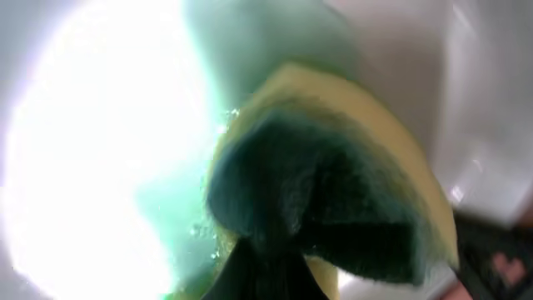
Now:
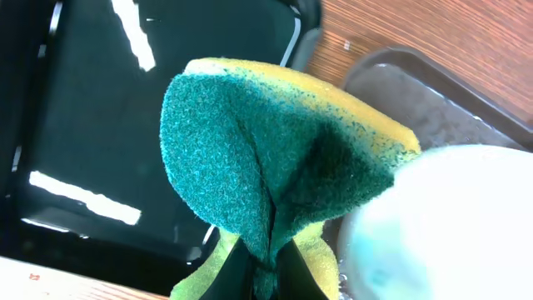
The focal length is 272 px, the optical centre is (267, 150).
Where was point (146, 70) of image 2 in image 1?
out of view
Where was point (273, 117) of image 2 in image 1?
moved
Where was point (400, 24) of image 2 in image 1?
out of view
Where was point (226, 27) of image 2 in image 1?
out of view
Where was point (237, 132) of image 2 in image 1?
moved
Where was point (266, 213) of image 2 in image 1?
moved
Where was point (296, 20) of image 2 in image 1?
out of view
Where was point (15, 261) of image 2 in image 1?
out of view
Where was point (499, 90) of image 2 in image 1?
out of view
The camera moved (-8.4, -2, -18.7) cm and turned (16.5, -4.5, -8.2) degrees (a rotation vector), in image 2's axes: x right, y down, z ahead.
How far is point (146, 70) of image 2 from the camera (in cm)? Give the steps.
In image 1: out of view, so can't triangulate
Depth ≈ 21.5 cm
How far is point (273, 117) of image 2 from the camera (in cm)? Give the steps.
In image 1: it moved, so can't triangulate
Depth ≈ 7.5 cm
